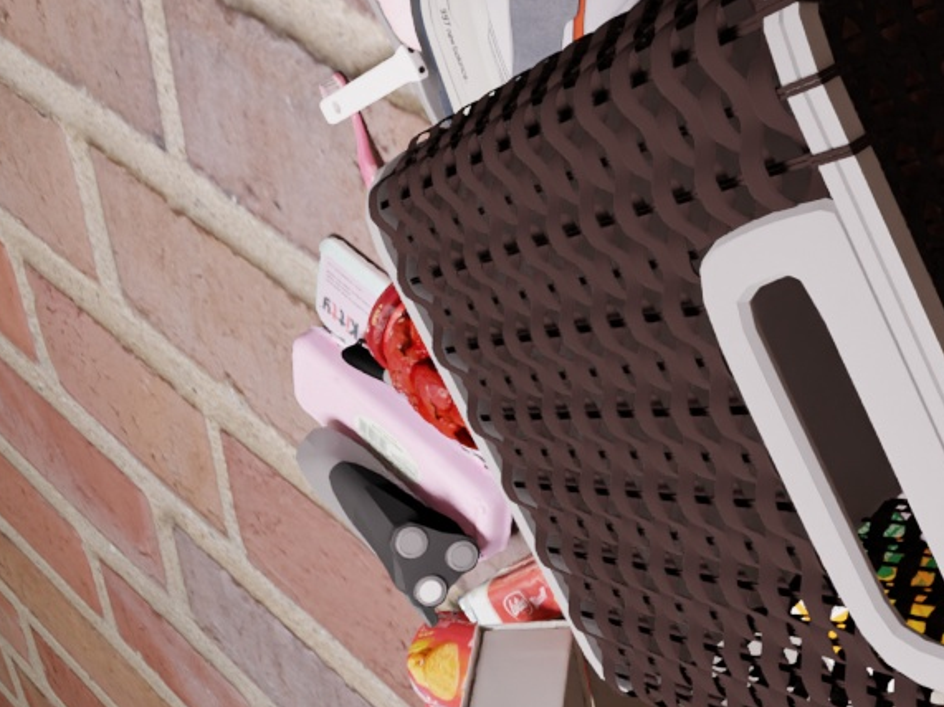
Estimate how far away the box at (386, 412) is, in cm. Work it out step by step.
Edges: (323, 240), (496, 553)
Real size: about 23.6 cm
Apparent size = sqrt((496 - 323)^2 + (553 - 240)^2) = 358 px
Focal length: about 1520 px
Distance = focal length * real size / apparent size = 1520 * 23.6 / 358 = 100.2 cm
